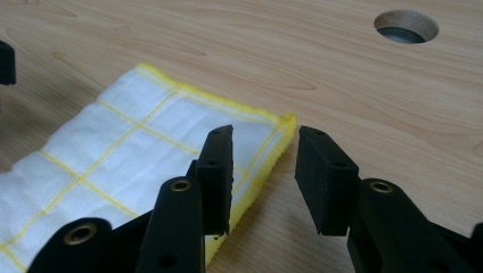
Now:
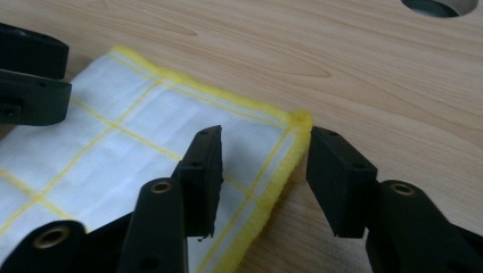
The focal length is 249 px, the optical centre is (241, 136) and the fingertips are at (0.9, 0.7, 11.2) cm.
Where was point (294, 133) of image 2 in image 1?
[282, 129]
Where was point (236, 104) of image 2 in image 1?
[237, 109]
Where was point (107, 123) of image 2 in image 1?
[133, 123]
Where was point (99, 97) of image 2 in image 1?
[127, 103]
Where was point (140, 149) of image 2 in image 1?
[160, 144]
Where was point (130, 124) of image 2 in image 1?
[151, 124]
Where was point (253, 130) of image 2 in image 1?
[250, 127]
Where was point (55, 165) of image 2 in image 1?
[93, 154]
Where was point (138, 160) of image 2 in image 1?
[158, 152]
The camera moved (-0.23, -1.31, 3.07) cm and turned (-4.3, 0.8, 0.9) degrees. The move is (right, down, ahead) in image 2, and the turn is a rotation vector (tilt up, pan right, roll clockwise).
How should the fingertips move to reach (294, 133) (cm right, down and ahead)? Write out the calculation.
Same point in image 1: (282, 129)
Lens distortion: small
Without the rotation = (282, 129) rotated by (4.3, -0.8, -0.9) degrees = (278, 110)
Parallax in y = 110 − 133 = -23 px
Pixels from centre = 110 − 136 = -26 px
Depth = (focal length × move down − pixels from centre × move ahead) / parallax = (249 × (-1.31) − (-26) × 3.07) / (-23) = (-326.19 − (-79.82)) / (-23) = -246.37 / (-23) = 10.7 cm
Right of the camera = (x − centre x) × depth / focal length = (294 − 241) × 10.7 / 249 = 2.3 cm
Down from the camera = (y − centre y) × depth / focal length = (133 − 136) × 10.7 / 249 = -0.1 cm
Offset = (right, down, depth) − fingertips = (2.3, -0.1, 10.7) − (0.9, 0.7, 11.2) = (1.4, -0.8, -0.5) cm
Between the fingers? yes
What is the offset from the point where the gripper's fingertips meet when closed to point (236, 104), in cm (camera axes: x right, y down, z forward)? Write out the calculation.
Same point in image 1: (237, 109)
Lens distortion: small
Without the rotation = (237, 109) rotated by (4.3, -0.8, -0.9) degrees = (233, 90)
Parallax in y = 90 − 104 = -14 px
Pixels from centre = 90 − 136 = -46 px
Depth = (focal length × move down − pixels from centre × move ahead) / parallax = (249 × (-1.31) − (-46) × 3.07) / (-14) = (-326.19 − (-141.22)) / (-14) = -184.97 / (-14) = 13.2 cm
Right of the camera = (x − centre x) × depth / focal length = (236 − 241) × 13.2 / 249 = -0.3 cm
Down from the camera = (y − centre y) × depth / focal length = (104 − 136) × 13.2 / 249 = -1.7 cm
Offset = (right, down, depth) − fingertips = (-0.3, -1.7, 13.2) − (0.9, 0.7, 11.2) = (-1.2, -2.4, 2.0) cm
Between the fingers? no
